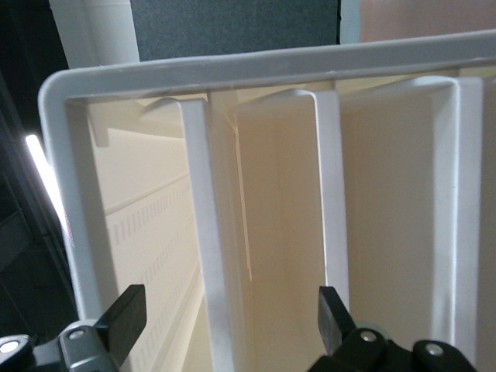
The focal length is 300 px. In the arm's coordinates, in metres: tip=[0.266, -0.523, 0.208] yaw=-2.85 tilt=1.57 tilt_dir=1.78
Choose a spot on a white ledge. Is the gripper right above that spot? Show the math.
White ledge: pixel (203, 233)
Where the gripper would land: (231, 302)
Gap right in the picture: about -0.041 m
Gap up in the picture: about 0.009 m
Picture right, in the arm's axes = (cos(yaw), sin(yaw)) = (cos(-2.85), sin(-2.85)) = (-0.958, -0.287)
Picture up, in the arm's axes = (-sin(yaw), cos(yaw)) = (0.287, -0.958)
Move = gap right * picture right + gap up * picture up = -0.041 * (-0.958, -0.287) + 0.009 * (0.287, -0.958) = (0.042, 0.003) m
New position = tip + move = (0.266, -0.523) + (0.042, 0.003) = (0.308, -0.520) m
Distance to move = sqrt(0.042^2 + 0.003^2) = 0.042 m
Lined up (within 0.02 m)? 0.042 >= 0.02, so no
